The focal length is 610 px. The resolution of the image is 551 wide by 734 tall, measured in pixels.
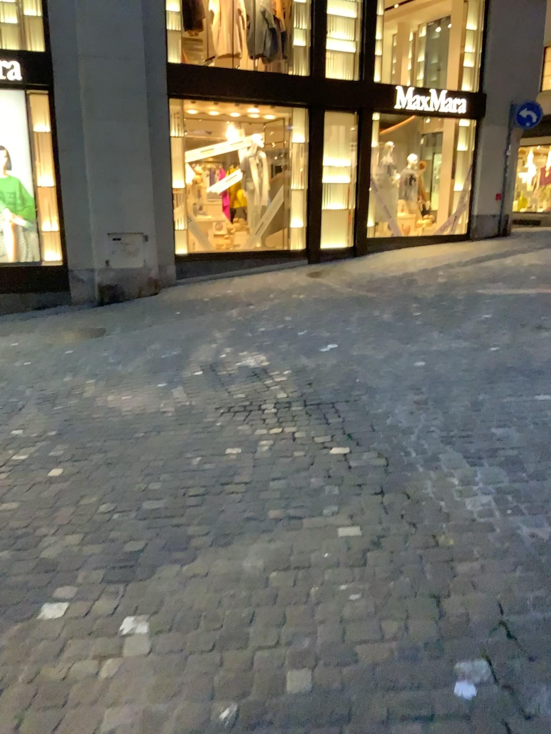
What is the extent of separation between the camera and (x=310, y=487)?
2969mm

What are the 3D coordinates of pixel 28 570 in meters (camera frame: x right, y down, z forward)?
(-0.96, 0.83, 2.40)

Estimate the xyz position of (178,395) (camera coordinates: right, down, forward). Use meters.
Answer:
(-0.75, 0.29, 4.77)

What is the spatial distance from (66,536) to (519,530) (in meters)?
1.90

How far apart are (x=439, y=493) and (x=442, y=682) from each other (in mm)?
1203

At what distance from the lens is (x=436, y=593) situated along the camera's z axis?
6.83 feet

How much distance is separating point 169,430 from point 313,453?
42.7 inches

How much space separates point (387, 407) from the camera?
160 inches

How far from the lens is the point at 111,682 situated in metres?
1.77

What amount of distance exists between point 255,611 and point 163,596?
1.14 ft

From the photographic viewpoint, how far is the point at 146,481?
320cm

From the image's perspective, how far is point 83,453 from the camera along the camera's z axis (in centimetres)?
370

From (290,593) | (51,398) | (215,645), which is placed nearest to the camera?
(215,645)

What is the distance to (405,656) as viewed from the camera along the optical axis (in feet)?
5.86

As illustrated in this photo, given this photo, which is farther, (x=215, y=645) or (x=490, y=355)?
(x=490, y=355)

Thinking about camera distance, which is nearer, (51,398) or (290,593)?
(290,593)

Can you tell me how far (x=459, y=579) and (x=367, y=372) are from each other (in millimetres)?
2835

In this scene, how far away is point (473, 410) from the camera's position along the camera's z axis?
3867 millimetres

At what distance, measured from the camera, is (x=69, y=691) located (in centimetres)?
175

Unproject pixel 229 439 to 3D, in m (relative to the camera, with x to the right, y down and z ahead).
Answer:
(-0.27, 0.49, 3.75)

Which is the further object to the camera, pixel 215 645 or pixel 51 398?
pixel 51 398

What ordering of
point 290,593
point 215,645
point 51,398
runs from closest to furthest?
point 215,645
point 290,593
point 51,398

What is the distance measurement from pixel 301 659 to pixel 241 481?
1.35m
